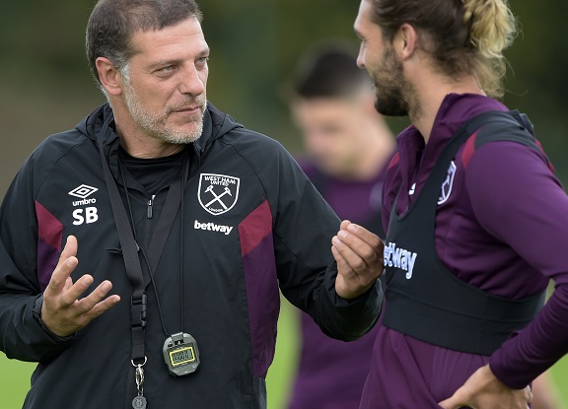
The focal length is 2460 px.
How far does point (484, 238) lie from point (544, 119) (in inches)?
1958

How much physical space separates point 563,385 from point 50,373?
726 inches

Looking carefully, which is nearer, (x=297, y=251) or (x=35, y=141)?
(x=297, y=251)

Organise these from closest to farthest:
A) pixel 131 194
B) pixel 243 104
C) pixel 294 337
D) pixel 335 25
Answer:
pixel 131 194 < pixel 294 337 < pixel 243 104 < pixel 335 25

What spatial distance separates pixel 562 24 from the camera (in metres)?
60.3

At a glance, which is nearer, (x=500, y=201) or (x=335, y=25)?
(x=500, y=201)

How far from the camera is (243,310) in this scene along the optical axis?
817cm

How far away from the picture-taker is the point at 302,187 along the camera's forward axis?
8594 millimetres

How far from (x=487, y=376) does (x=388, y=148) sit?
6.62 meters

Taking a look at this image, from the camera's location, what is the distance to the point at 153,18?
854cm

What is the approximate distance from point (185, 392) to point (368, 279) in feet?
2.28

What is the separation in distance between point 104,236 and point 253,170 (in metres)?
0.59

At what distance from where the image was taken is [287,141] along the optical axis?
51124mm

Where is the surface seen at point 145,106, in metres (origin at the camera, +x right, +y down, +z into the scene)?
(-0.48, -0.34, 8.58)

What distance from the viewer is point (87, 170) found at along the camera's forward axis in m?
8.51

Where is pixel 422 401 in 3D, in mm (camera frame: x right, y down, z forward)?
(423, 603, 7522)

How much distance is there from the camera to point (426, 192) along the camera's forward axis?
7611 millimetres

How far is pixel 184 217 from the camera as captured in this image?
826 cm

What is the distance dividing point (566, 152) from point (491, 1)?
140 feet

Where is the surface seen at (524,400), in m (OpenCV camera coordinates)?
(0.72, 0.59, 7.34)

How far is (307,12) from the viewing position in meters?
62.0

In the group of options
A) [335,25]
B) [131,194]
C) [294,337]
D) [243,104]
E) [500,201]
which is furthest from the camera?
[335,25]
